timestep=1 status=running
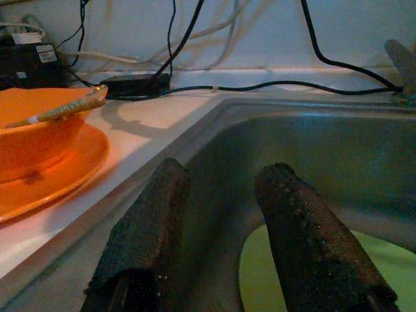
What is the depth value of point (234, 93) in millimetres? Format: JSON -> {"estimate_mm": 453}
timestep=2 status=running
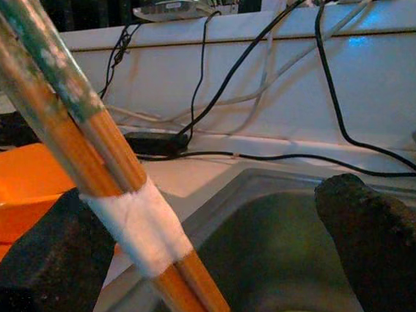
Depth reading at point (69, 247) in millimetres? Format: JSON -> {"estimate_mm": 64}
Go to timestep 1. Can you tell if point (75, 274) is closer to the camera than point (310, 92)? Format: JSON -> {"estimate": true}
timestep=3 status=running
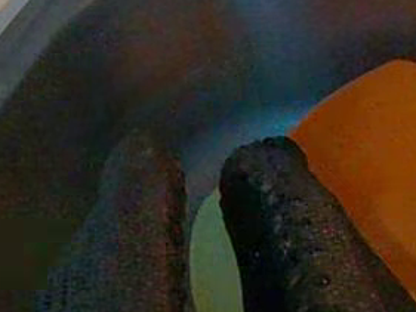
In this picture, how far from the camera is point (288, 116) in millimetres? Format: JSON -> {"estimate_mm": 432}
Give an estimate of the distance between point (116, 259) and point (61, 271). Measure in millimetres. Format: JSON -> {"estimate_mm": 7}
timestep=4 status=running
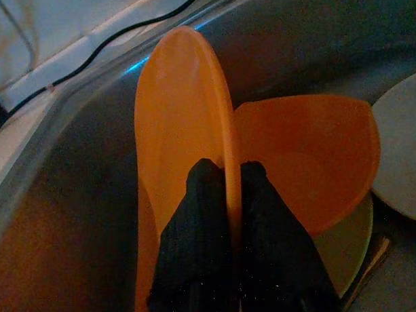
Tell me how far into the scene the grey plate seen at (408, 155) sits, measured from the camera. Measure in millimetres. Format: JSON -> {"estimate_mm": 251}
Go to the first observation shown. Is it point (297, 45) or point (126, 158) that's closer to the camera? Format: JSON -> {"estimate": "point (126, 158)"}
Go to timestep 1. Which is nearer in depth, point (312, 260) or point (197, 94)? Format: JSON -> {"estimate": "point (312, 260)"}
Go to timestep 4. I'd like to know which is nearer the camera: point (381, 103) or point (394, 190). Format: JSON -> {"estimate": "point (394, 190)"}
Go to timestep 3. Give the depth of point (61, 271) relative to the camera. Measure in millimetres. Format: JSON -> {"estimate_mm": 67}
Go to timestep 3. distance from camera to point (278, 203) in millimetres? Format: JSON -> {"estimate_mm": 80}
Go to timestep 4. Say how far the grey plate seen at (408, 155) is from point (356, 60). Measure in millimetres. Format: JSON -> {"estimate_mm": 139}
